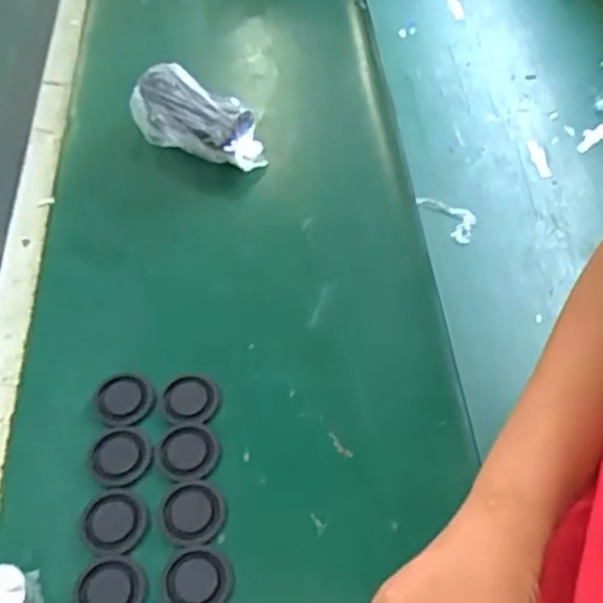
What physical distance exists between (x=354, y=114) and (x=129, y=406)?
40.2 centimetres

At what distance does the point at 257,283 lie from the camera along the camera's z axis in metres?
0.609

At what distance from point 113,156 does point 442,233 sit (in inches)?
41.85

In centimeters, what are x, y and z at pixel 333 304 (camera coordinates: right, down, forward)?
(2.8, 0.2, 60.3)

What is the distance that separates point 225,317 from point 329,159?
0.224m

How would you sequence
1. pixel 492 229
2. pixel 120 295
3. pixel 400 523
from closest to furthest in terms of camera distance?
pixel 400 523, pixel 120 295, pixel 492 229

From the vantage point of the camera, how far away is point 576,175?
69.29 inches

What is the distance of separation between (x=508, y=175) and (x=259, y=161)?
1198 mm

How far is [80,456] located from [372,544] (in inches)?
8.82

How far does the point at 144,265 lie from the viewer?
0.625 m

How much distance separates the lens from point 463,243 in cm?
164.0

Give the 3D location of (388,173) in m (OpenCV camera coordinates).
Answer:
(0.088, -0.130, 0.714)

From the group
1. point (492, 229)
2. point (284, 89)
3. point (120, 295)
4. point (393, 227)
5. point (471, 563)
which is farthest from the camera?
point (492, 229)

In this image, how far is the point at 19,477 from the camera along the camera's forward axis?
51.6 cm

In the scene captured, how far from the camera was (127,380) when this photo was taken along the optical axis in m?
0.552

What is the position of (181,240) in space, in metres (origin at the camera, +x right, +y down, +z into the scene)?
(-0.109, -0.056, 0.641)

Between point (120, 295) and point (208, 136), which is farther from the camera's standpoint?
point (208, 136)

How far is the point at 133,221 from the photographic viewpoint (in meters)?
0.659

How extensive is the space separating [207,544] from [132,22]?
0.674 m

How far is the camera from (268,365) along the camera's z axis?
56.2 centimetres

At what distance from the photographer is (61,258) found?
2.049ft

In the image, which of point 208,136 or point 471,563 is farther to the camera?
point 208,136

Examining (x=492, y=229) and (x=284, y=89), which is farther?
(x=492, y=229)
